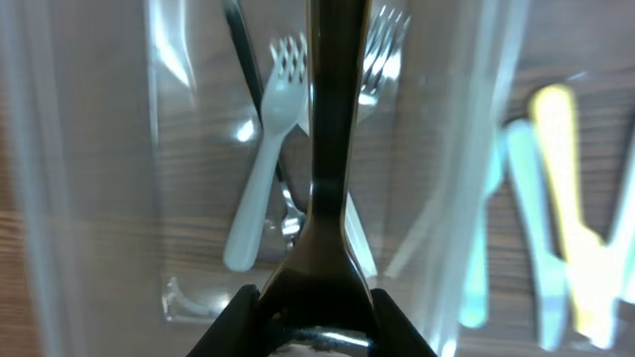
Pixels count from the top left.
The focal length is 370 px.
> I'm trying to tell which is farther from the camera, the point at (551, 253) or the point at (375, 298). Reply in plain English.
the point at (551, 253)
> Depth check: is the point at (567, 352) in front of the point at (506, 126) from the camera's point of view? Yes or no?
No
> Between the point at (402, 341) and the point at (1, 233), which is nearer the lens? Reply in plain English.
The point at (402, 341), by the look of it.
